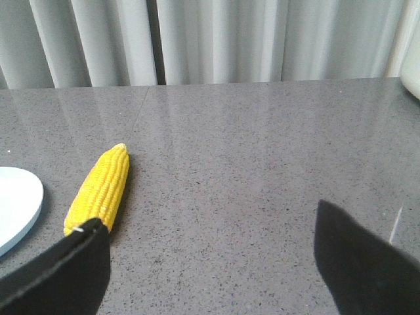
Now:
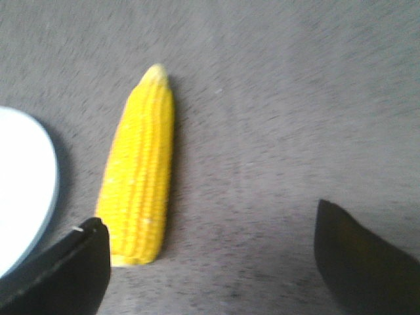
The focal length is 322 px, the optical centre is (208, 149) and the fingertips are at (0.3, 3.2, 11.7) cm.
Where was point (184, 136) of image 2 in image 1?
[135, 183]
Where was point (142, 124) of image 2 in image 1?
[108, 164]
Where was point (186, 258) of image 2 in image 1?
[127, 245]
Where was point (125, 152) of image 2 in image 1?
[96, 175]
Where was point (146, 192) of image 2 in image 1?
[106, 195]
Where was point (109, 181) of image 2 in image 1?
[82, 190]
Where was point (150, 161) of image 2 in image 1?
[111, 181]
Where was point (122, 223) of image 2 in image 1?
[88, 207]
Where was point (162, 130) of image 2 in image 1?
[121, 170]
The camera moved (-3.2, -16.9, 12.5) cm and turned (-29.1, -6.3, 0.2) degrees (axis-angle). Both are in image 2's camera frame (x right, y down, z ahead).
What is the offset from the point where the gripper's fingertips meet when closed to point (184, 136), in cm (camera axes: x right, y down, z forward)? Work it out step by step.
In image 1: (135, 183)
Lens distortion: small
With the camera's turn undone = (135, 183) rotated by (29.1, 6.3, -0.2) degrees = (168, 13)
Parallax in y = 13 − 136 = -123 px
Pixels from centre = 13 − 149 = -136 px
Depth = (focal length × move down − pixels from centre × move ahead) / parallax = (322 × (-16.9) − (-136) × 12.5) / (-123) = (-5441.8 − (-1700)) / (-123) = -3741.8 / (-123) = 30.4 cm
Right of the camera = (x − centre x) × depth / focal length = (184 − 208) × 30.4 / 322 = -2.3 cm
Down from the camera = (y − centre y) × depth / focal length = (136 − 149) × 30.4 / 322 = -1.2 cm
From the fingertips = (right, down, depth) − fingertips = (-2.3, -1.2, 30.4) − (0.3, 3.2, 11.7) = (-2.6, -4.4, 18.7) cm
Would closing now pinch that exact spot? no
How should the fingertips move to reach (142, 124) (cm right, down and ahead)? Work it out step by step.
In image 1: (108, 164)
Lens distortion: small
With the camera's turn undone = (108, 164) rotated by (29.1, 6.3, -0.2) degrees = (137, -9)
Parallax in y = -9 − 124 = -133 px
Pixels from centre = -9 − 149 = -158 px
Depth = (focal length × move down − pixels from centre × move ahead) / parallax = (322 × (-16.9) − (-158) × 12.5) / (-133) = (-5441.8 − (-1975)) / (-133) = -3466.8 / (-133) = 26.1 cm
Right of the camera = (x − centre x) × depth / focal length = (142 − 208) × 26.1 / 322 = -5.3 cm
Down from the camera = (y − centre y) × depth / focal length = (124 − 149) × 26.1 / 322 = -2.0 cm
From the fingertips = (right, down, depth) − fingertips = (-5.3, -2.0, 26.1) − (0.3, 3.2, 11.7) = (-5.6, -5.2, 14.4) cm
Would closing now pinch that exact spot? no
